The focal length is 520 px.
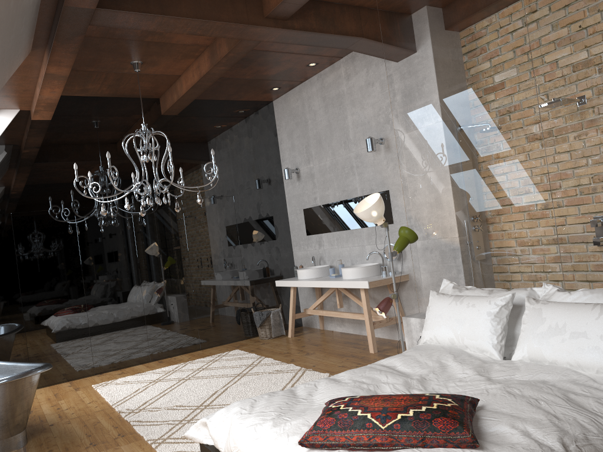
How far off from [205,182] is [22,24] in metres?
3.64

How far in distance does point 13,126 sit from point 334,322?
4.56m

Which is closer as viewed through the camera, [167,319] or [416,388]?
[416,388]

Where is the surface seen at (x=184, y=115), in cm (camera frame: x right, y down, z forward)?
(-157, -150, 704)

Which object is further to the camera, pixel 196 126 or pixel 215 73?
pixel 196 126

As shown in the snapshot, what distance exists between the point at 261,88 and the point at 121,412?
4426mm

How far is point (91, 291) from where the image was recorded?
6235 millimetres

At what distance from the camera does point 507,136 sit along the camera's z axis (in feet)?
12.2

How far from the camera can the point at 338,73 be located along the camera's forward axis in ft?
20.8

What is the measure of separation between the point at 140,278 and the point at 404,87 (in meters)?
4.00

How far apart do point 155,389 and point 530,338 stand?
3.61 m

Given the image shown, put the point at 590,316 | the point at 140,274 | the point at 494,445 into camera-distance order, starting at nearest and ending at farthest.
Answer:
the point at 494,445 < the point at 590,316 < the point at 140,274

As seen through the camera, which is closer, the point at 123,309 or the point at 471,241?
the point at 471,241

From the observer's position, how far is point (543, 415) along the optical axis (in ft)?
7.31

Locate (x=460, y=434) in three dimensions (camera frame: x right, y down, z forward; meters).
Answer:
(0.61, 0.81, 2.02)

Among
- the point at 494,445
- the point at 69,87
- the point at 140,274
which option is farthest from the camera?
the point at 140,274

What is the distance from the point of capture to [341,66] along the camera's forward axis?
20.6 ft

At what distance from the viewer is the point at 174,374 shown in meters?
5.66

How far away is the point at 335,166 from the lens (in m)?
6.59

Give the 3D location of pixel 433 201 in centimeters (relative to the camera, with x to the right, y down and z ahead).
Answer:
(110, -21, 438)

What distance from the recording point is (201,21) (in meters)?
4.06

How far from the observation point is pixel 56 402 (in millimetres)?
5143

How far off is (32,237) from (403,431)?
5246 millimetres
